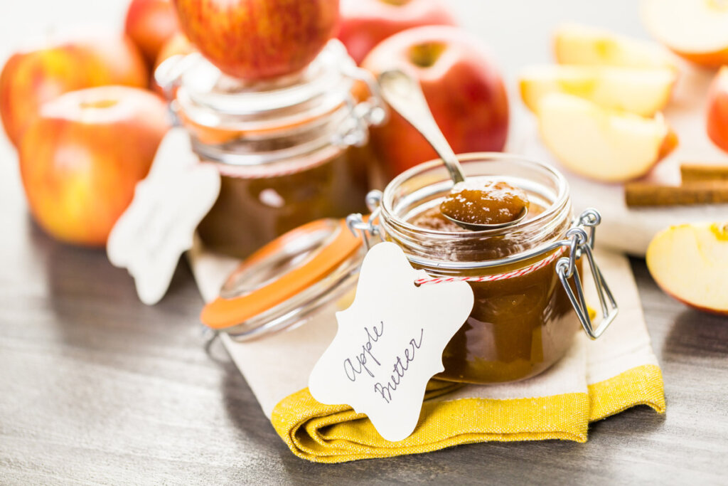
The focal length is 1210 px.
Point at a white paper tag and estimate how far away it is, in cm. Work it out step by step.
Position in the image: (390, 341)
Edges: (361, 412), (419, 270)
Span in the image = sqrt((419 - 361)**2 + (412 - 270)**2) = 153 px
Physical span ~ 5.9 cm
Depth = focal length * physical span / span in the image = 1210 * 5.9 / 153 = 46.7 cm
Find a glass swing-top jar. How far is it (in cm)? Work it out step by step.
Position in the image: (431, 243)
Edges: (231, 275), (598, 267)
Span in the image = sqrt((598 - 231)**2 + (275 - 267)**2) = 367 px
Physical span ~ 14.9 cm
Depth = focal length * physical span / span in the image = 1210 * 14.9 / 367 = 49.1 cm
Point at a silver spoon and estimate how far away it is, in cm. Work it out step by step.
Position in the image: (428, 127)
Edges: (386, 70), (495, 228)
Span in the image = sqrt((495 - 386)**2 + (228 - 70)**2) = 192 px
Physical span ~ 8.9 cm
Depth = focal length * physical span / span in the image = 1210 * 8.9 / 192 = 56.1 cm
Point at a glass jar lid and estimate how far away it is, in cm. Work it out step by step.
Position in the image: (264, 94)
Edges: (177, 102), (352, 85)
Span in the image = sqrt((352 - 177)**2 + (102 - 85)**2) = 176 px
Physical span ~ 8.9 cm
Depth = focal length * physical span / span in the image = 1210 * 8.9 / 176 = 61.2 cm
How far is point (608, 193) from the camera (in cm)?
59.9
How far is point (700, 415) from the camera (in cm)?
47.6
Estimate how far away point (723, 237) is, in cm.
50.4
